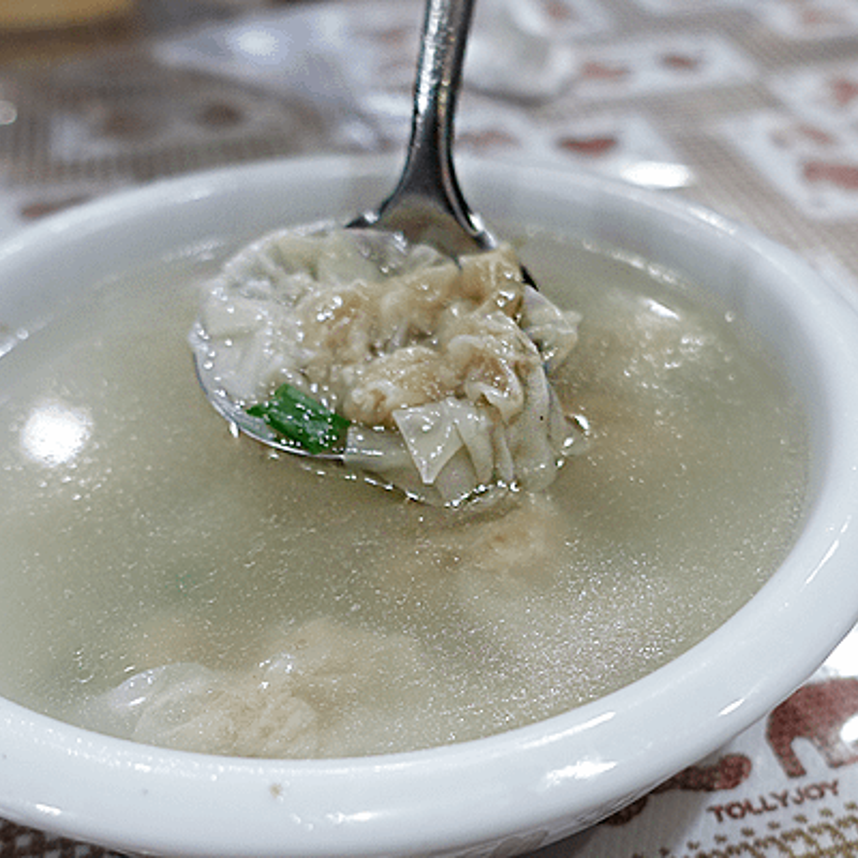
Looking at this photo, what's the depth of the green vegetable garnish located at (x=301, y=419)? A rough figure will do. Reply in plain English.
Answer: Approximately 10 inches.
Can you tell how far the clear soup broth located at (x=329, y=563) is from the camera? A rough figure will do. Reply in plain English.
Answer: Looks like 9 inches.
dist the green vegetable garnish located at (x=301, y=419) to the clear soup broth located at (x=329, y=563)? A rough figure will do. Reply in plain English.
Answer: Around 1 inch, point to point.
